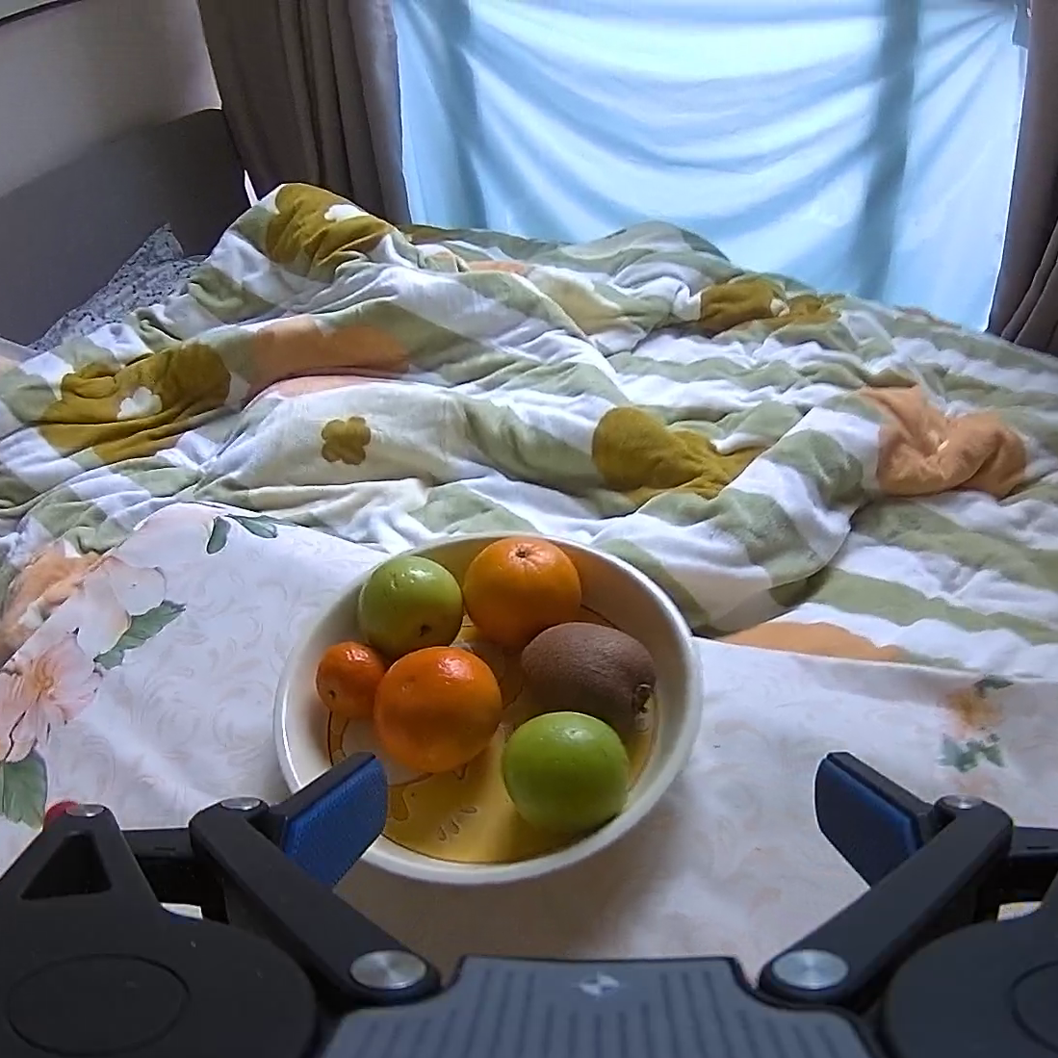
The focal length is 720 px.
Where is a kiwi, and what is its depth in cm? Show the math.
Location: (578, 666)
Endpoints: (521, 653), (653, 692)
Apparent size = sqrt((653 - 521)^2 + (692 - 653)^2) = 138 px
Actual size ≈ 6.1 cm
Distance from the camera = focal length * actual size / apparent size = 720 * 6.1 / 138 = 31.8 cm
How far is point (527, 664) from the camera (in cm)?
31.8
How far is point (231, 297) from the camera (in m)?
0.994
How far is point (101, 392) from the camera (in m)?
0.857
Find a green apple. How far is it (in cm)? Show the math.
Location: (412, 602)
Endpoints: (359, 619), (460, 589)
Apparent size = sqrt((460 - 359)^2 + (619 - 589)^2) = 105 px
Actual size ≈ 5.2 cm
Distance from the camera = focal length * actual size / apparent size = 720 * 5.2 / 105 = 35.7 cm
